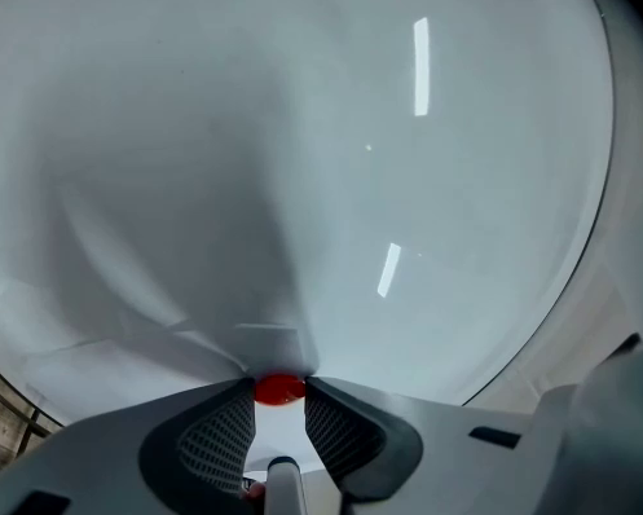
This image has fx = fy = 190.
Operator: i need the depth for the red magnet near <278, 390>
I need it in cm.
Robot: Estimated at 9.5 cm.
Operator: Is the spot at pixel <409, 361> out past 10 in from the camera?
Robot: no
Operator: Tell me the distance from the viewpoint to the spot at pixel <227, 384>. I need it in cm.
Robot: It's 8.1 cm away.
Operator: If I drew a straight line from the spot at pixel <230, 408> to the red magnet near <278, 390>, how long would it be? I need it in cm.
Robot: 3.3 cm
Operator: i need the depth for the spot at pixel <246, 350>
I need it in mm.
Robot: 78 mm from the camera.
